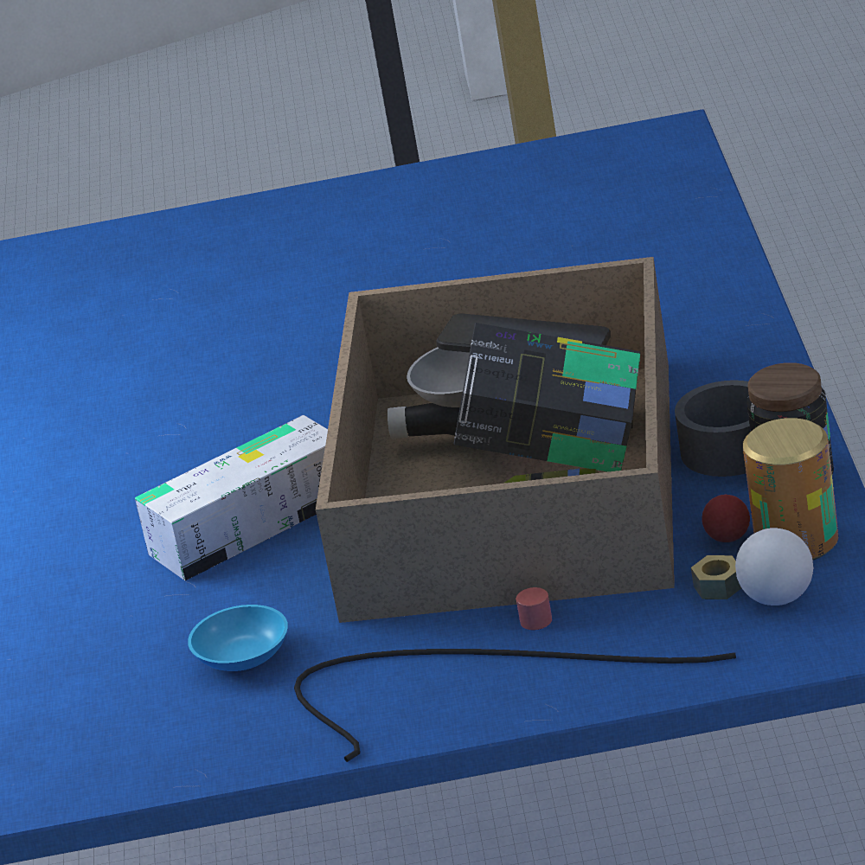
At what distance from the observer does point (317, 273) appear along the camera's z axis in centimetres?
342.4

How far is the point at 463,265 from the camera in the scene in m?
3.39

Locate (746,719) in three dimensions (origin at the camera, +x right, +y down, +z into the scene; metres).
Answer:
(0.261, 0.239, 2.647)

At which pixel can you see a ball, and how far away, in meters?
[726, 518], 2.815 meters

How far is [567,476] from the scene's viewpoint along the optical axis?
9.463 ft

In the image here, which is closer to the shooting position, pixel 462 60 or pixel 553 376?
pixel 553 376

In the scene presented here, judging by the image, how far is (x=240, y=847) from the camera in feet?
13.11

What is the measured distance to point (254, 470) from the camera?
2954 mm

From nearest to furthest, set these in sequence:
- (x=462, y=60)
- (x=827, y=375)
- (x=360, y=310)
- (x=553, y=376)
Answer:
1. (x=553, y=376)
2. (x=360, y=310)
3. (x=827, y=375)
4. (x=462, y=60)

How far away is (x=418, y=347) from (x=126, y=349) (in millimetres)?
376

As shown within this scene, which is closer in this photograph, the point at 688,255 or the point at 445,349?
the point at 445,349

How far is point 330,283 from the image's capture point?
11.154ft

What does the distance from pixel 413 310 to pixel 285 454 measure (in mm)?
229

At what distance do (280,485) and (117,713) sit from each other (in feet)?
1.00

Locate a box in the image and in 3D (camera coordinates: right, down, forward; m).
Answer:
[234, 499], at (-0.182, 0.062, 2.931)

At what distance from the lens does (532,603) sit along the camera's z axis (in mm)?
2759

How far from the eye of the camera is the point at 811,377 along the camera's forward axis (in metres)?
2.86

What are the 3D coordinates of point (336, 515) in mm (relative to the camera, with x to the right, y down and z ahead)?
(-84, 72, 2771)

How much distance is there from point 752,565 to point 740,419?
0.32 m
